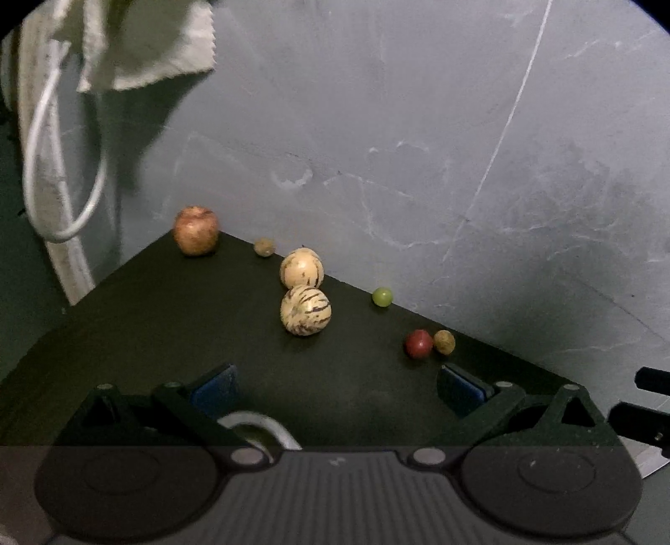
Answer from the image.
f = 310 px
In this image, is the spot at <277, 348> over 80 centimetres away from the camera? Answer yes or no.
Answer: No.
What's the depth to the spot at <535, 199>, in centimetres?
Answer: 26.3 centimetres.
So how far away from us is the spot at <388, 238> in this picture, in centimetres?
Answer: 35.0 centimetres.
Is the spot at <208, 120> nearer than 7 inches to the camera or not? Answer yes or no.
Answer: No.
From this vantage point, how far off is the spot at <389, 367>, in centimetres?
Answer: 32.1 centimetres.
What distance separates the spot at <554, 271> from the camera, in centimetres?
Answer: 29.8 centimetres.
